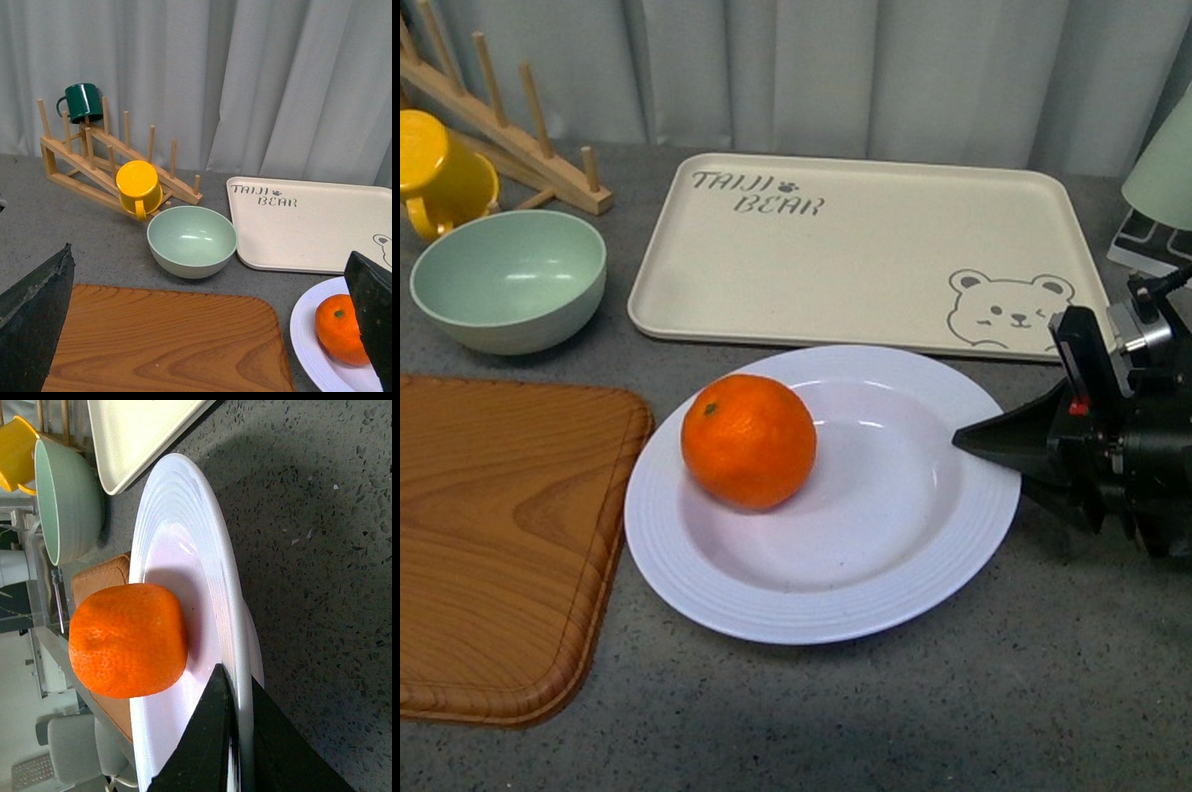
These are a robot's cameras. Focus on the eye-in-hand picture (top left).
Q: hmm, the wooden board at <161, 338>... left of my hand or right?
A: left
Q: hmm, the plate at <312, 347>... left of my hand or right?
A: right
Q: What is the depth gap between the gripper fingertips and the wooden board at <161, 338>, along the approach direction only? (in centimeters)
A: 17.8cm
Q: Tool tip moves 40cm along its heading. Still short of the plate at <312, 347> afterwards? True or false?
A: false
